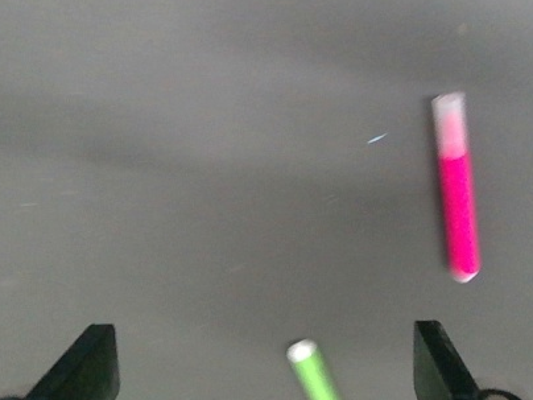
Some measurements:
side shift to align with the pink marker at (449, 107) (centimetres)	9.5 right
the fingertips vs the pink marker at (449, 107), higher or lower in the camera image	lower
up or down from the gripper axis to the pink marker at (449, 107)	up
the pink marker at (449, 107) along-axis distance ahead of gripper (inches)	5.3
